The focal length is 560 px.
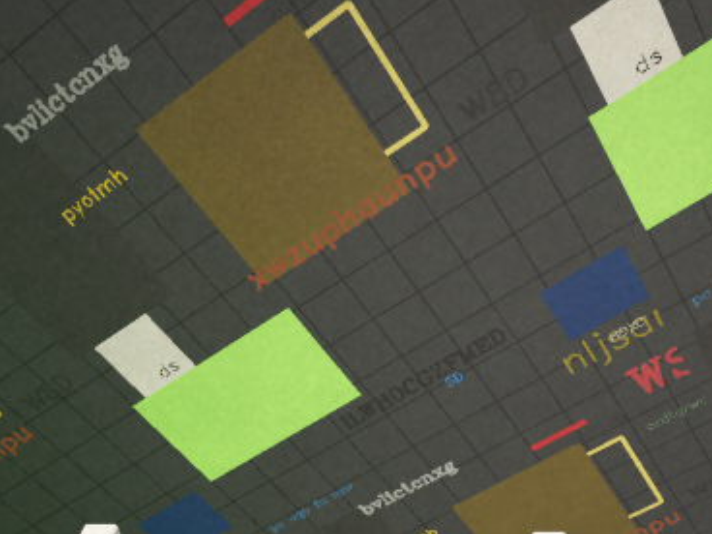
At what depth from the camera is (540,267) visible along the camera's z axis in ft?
1.101

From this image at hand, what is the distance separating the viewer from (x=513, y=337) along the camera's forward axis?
1.165ft

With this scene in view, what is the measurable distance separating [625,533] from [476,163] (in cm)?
31.6

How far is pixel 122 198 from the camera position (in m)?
0.317

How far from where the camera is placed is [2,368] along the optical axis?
0.362 metres

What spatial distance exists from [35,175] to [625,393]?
0.387 m

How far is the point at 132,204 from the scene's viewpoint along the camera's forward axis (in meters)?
0.318

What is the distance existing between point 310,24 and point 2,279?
0.768 ft

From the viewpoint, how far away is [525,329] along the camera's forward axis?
0.353m

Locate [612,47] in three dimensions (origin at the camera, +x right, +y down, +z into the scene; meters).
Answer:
(0.133, -0.114, 0.285)

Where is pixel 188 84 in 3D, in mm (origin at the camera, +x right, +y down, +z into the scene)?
(-87, -96, 292)

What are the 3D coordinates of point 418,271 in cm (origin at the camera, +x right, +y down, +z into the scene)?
(3.8, 0.3, 33.6)

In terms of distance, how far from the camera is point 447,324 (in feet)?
1.151

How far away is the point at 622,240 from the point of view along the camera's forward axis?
0.329 metres

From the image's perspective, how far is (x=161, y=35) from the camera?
283mm
